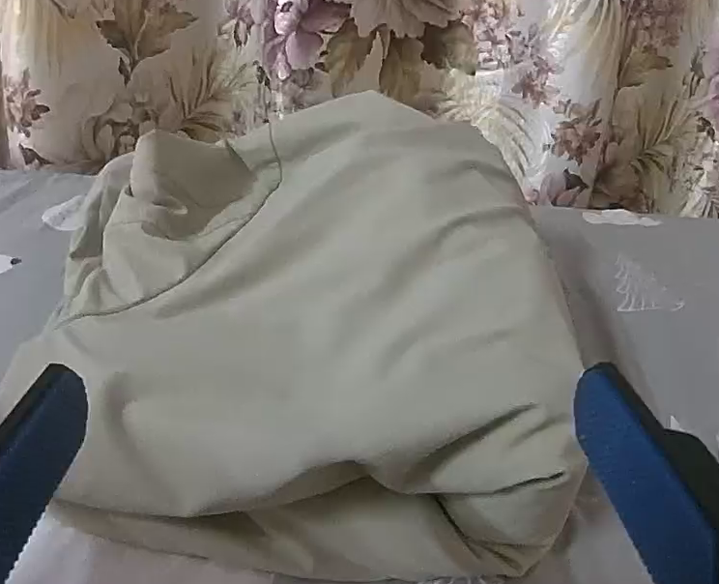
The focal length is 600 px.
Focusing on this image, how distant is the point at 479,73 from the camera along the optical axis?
55.6 centimetres

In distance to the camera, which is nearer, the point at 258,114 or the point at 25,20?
the point at 25,20

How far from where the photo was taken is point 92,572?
0.611 feet

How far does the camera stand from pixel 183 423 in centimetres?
18.3

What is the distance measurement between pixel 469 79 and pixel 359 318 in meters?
0.424

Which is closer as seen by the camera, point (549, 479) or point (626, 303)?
point (549, 479)

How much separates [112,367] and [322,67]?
38.6 cm

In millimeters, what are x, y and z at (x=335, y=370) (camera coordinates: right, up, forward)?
(-8, -27, 203)

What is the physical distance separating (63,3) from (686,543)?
54.3cm

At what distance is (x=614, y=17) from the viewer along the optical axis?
17.98 inches

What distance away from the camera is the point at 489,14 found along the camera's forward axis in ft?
1.708

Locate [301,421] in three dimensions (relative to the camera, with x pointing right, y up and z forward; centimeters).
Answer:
(-1.8, -4.0, 18.0)

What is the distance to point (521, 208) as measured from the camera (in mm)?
274

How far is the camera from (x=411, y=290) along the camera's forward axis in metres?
0.229

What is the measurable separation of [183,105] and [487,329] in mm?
479

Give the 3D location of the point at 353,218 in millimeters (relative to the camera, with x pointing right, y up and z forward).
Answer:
(-3, 32, 260)

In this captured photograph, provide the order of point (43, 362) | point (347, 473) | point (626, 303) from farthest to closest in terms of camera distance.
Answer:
point (626, 303) → point (43, 362) → point (347, 473)

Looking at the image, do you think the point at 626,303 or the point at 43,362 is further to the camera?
the point at 626,303

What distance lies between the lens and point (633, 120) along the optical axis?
1.991 ft

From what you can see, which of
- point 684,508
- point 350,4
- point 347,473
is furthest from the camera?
point 350,4

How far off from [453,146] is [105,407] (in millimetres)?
211

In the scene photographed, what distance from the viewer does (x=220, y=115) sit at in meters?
0.585

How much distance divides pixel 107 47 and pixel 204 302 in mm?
369
